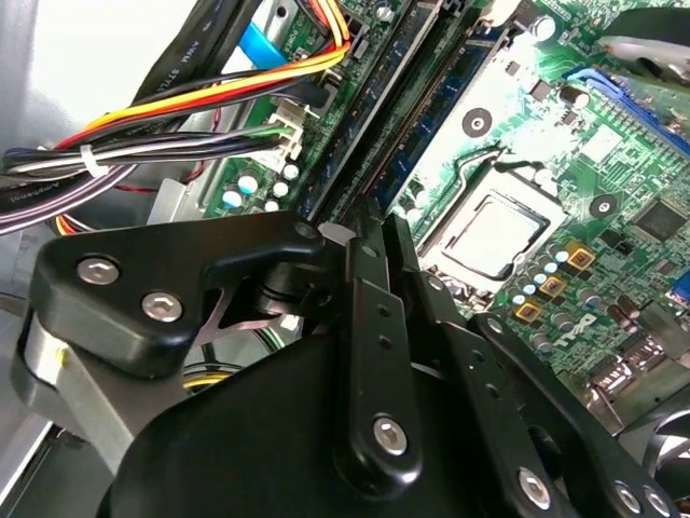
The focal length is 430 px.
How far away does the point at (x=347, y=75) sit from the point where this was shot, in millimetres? Its depth is about 157 mm.
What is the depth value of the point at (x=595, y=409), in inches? About 9.9 in from the camera.
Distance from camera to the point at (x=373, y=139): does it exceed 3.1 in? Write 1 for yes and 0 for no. 1
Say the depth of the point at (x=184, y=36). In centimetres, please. Estimated at 10.3 cm.
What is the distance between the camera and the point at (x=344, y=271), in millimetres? Approximately 114 mm.
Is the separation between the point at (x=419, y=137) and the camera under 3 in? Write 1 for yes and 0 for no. 0
